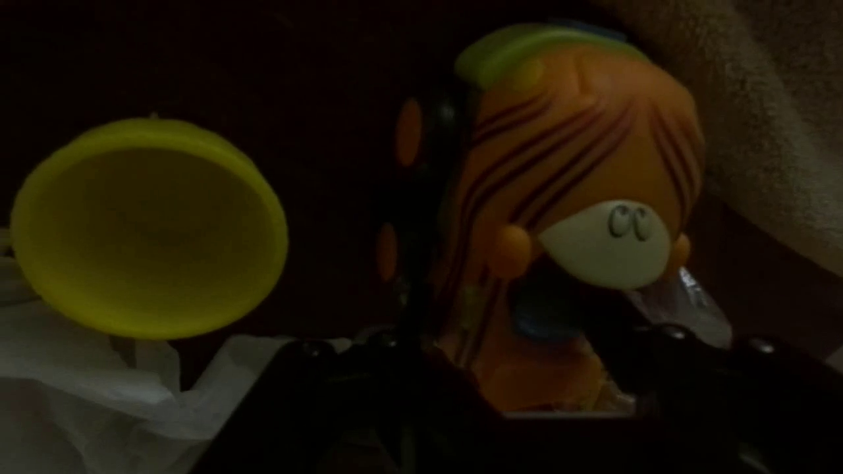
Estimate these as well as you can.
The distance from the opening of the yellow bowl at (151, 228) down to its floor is 1.0 inches.
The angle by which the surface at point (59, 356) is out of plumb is 8°.
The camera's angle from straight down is 38°.
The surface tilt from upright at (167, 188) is 78°.
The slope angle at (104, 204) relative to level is 59°.
